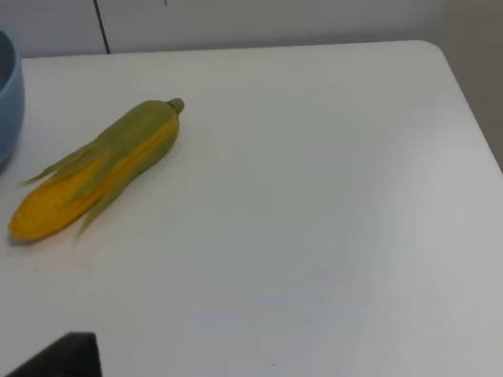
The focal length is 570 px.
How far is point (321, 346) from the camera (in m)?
0.419
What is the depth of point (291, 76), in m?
0.656
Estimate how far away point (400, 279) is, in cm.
46.2
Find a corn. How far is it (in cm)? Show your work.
Position in the image: (95, 167)
Edge pixels: (81, 147), (115, 198)
Size in pixels = sqrt((115 - 81)^2 + (198 - 147)^2) = 61 px
Physical size ≈ 5.2 cm
Depth = focal length * physical size / size in pixels = 570 * 5.2 / 61 = 48.6 cm
